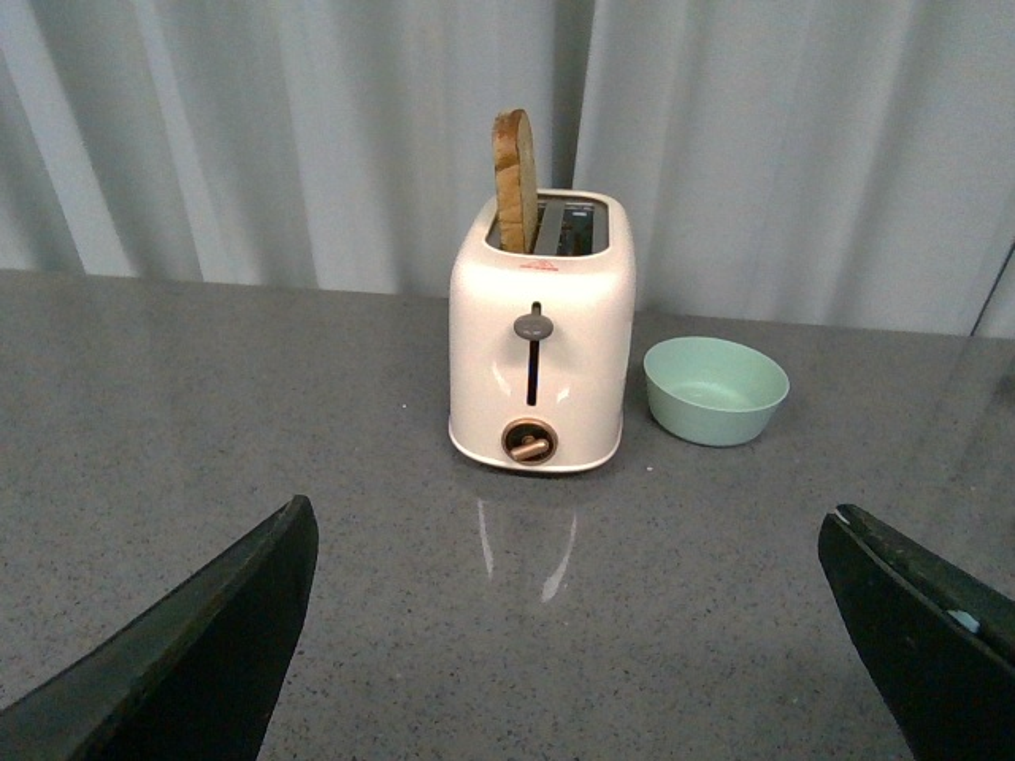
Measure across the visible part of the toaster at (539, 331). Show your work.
Actual size ≈ 12.0 cm
Edge pixels: (449, 331), (630, 331)
Apparent size = 630 - 449 = 181 px
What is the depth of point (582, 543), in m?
0.423
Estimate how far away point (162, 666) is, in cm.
6.4
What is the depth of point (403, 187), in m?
0.706
